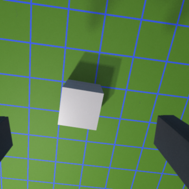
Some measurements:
Distance from camera: which is greater, the block at pixel 80,104 or the spot at 188,41?
spot at 188,41
Need depth of the spot at 99,108 from the camera. Give it in inches.
7.7
Which would the camera see as farther away: the spot at 77,143 or the spot at 67,108?
spot at 77,143
Tell me the distance from the camera to the spot at 43,22. Give it in inches.
8.3
Give an estimate of the distance between the spot at 67,108 and the block at pixel 80,104. Give it in inches.
0.7
